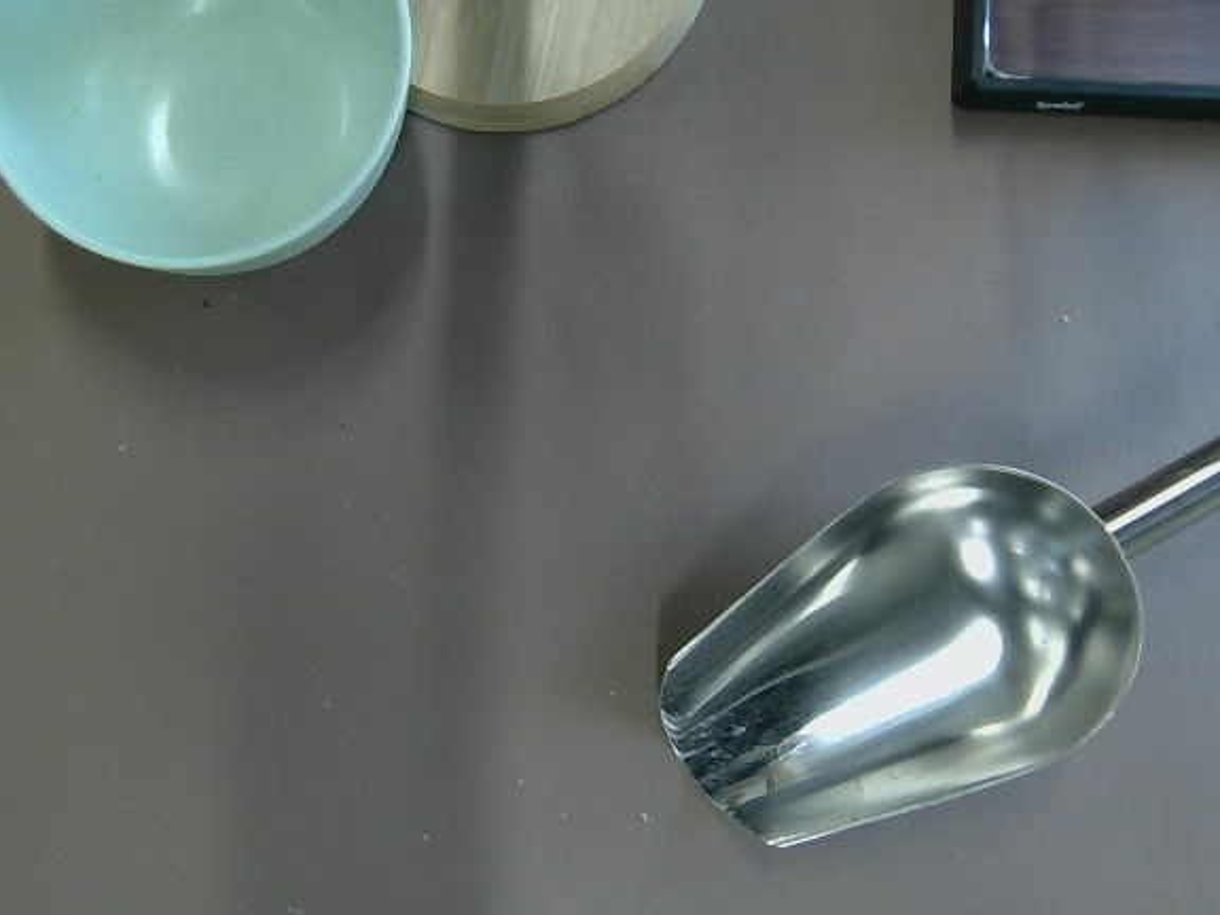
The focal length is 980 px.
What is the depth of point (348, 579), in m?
0.339
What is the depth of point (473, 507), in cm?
34.0
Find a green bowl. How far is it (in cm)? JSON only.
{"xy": [185, 128], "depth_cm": 34.2}
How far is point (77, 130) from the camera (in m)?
0.324
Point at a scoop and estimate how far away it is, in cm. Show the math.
Pixel: (913, 647)
Edge pixels: (664, 722), (1132, 572)
Apparent size = √((1132 - 664)² + (722 - 572)²) = 491 px
True size ≈ 14.8 cm
Depth = focal length × true size / apparent size = 980 × 14.8 / 491 = 29.5 cm
